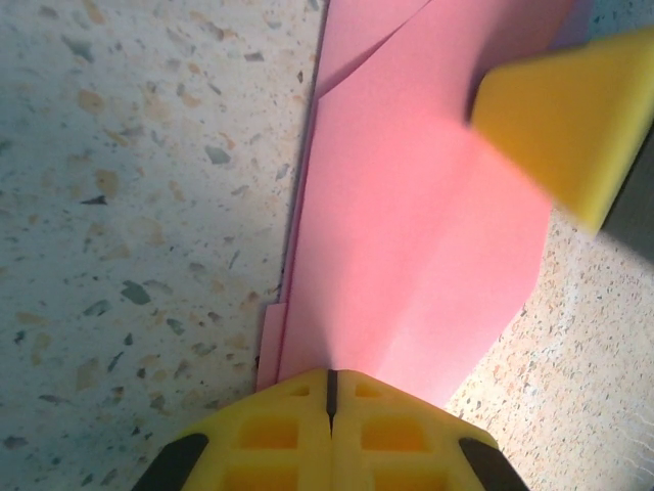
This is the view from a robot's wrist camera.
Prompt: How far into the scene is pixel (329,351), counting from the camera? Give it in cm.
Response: around 9.2 cm

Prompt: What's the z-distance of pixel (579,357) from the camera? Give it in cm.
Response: around 18.4 cm

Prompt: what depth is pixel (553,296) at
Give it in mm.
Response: around 152 mm

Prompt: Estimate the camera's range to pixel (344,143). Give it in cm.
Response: around 8.0 cm

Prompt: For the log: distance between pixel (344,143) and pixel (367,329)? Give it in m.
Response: around 0.045 m

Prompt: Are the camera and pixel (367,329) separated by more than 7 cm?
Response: yes

